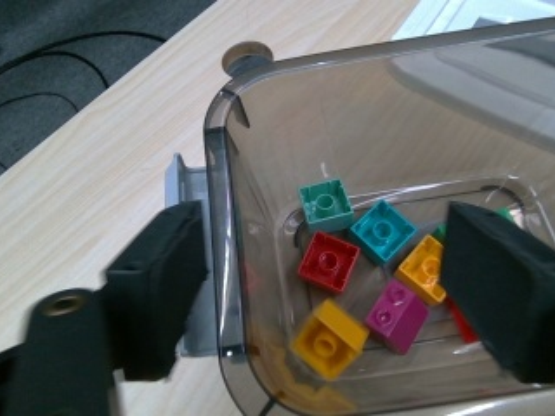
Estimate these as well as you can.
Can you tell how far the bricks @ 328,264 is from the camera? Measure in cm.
Approximately 25.1 centimeters.
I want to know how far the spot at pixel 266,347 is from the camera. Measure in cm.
The depth is 15.5 centimeters.
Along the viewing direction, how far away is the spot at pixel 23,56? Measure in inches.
Somewhere near 52.0 inches.
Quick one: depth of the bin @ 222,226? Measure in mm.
It's 155 millimeters away.
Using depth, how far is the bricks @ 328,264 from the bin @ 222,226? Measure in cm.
Around 11.6 centimeters.
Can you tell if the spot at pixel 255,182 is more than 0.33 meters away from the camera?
No
